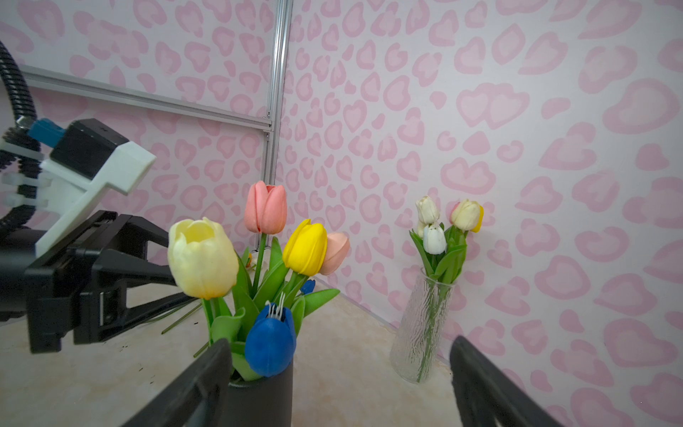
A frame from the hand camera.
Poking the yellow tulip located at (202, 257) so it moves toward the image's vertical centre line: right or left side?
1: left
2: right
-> 1
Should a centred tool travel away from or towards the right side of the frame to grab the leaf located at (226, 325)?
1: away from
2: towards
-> 1
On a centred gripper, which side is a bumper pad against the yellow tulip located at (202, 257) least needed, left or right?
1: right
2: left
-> 1
